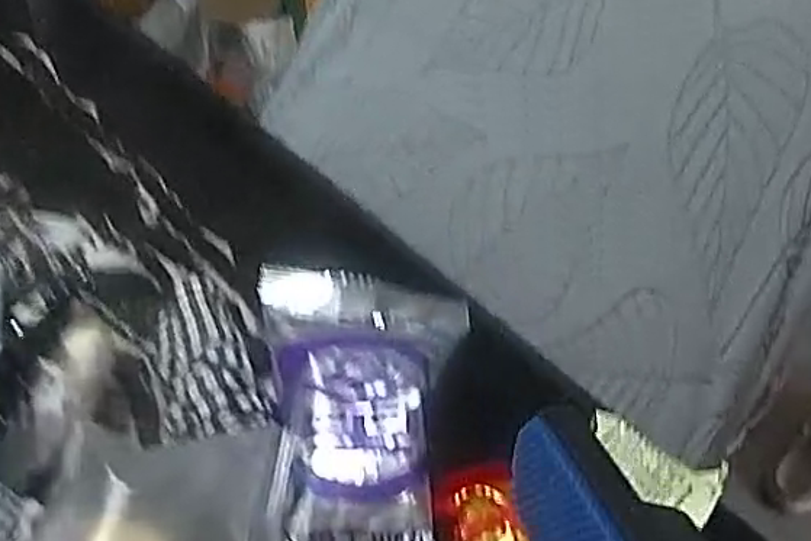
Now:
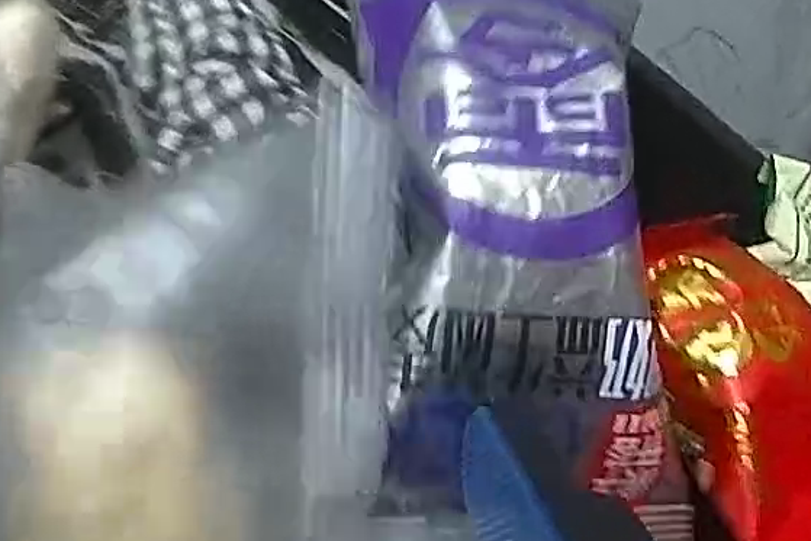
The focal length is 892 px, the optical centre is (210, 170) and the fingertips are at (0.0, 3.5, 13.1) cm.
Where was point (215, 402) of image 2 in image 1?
out of view
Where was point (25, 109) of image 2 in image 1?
[90, 391]
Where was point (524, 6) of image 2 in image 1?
[367, 352]
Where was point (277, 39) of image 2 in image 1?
[244, 354]
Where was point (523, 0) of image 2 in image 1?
[368, 348]
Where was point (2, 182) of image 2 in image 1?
[75, 431]
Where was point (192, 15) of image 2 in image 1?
[193, 334]
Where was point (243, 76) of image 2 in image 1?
[218, 378]
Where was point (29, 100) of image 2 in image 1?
[93, 386]
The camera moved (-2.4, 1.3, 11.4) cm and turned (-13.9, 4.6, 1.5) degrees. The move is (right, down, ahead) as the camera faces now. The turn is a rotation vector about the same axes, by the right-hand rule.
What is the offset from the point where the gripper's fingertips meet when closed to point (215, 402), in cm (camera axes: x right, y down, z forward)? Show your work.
Same point in image 1: out of view, so can't triangulate
Depth by eye ~ 10.0 cm
Right of the camera = (x - centre x) * depth / focal length = (215 - 210) * 10.0 / 892 = 0.1 cm
Down from the camera = (y - centre y) * depth / focal length = (402 - 170) * 10.0 / 892 = 2.6 cm
From the fingertips = (right, down, depth) - fingertips = (0.1, 2.6, 10.0) - (0.0, 3.5, 13.1) = (0.1, -0.9, -3.1) cm
Is that point where the fingertips would close? maybe
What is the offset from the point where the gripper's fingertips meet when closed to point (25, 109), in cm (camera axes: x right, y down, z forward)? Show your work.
Same point in image 1: (90, 391)
Lens distortion: too large to triangulate
Depth by eye ~ 14.3 cm
Right of the camera = (x - centre x) * depth / focal length = (25 - 210) * 14.3 / 892 = -3.0 cm
Down from the camera = (y - centre y) * depth / focal length = (109 - 170) * 14.3 / 892 = -1.0 cm
From the fingertips = (right, down, depth) - fingertips = (-3.0, -1.0, 14.3) - (0.0, 3.5, 13.1) = (-3.0, -4.5, 1.2) cm
Is that point where the fingertips would close? no
